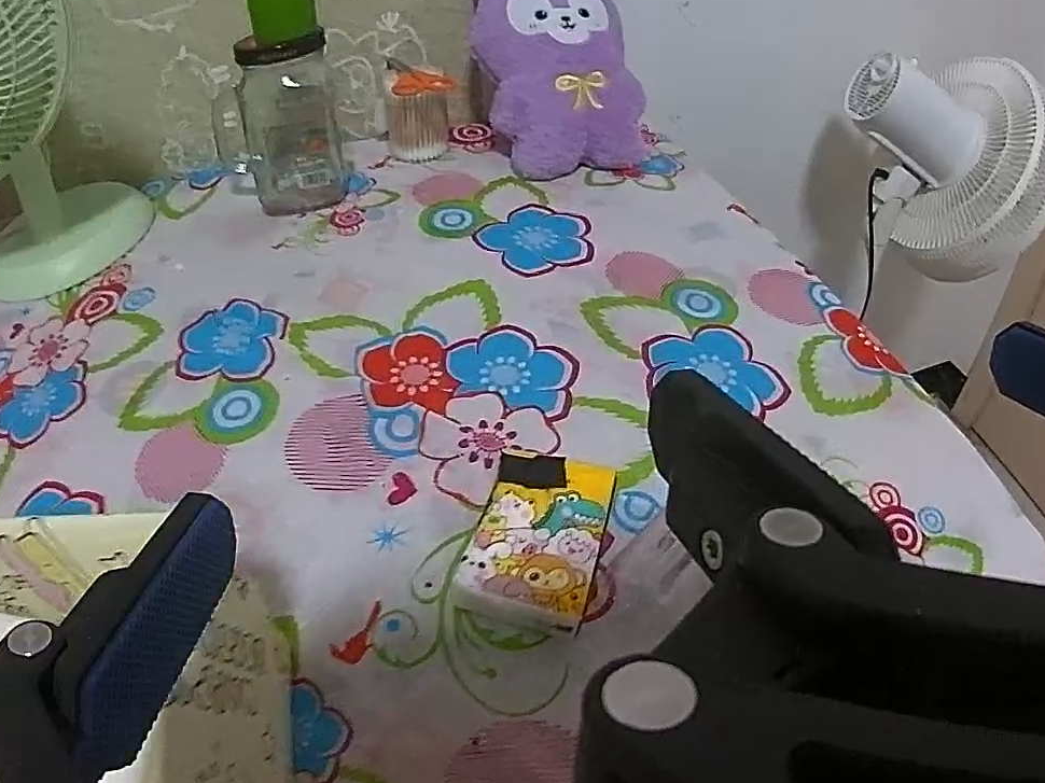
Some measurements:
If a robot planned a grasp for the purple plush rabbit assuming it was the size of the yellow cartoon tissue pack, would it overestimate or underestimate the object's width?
Underestimate.

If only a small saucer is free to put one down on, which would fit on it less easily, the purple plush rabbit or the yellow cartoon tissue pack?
The purple plush rabbit.

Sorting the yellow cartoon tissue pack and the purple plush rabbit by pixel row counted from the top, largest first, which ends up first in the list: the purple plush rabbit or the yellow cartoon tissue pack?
The yellow cartoon tissue pack.

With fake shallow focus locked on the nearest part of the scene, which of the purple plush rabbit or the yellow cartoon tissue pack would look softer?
The purple plush rabbit.

